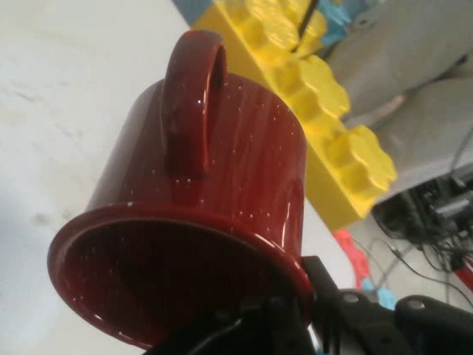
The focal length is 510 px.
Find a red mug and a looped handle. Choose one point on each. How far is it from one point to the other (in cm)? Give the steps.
Red mug: pixel (162, 202), depth ≈ 14.0 cm
Looped handle: pixel (197, 63), depth ≈ 14.1 cm
Gap across the image ≈ 4.0 cm
Depth gap = 14.1 − 14.0 = 0.1 cm
Straight-line distance = √(gap across the image² + depth gap²) = √(4.0² + 0.1²) = 4.0 cm
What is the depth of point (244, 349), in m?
0.138
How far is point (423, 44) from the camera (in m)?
1.146
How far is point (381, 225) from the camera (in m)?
2.585
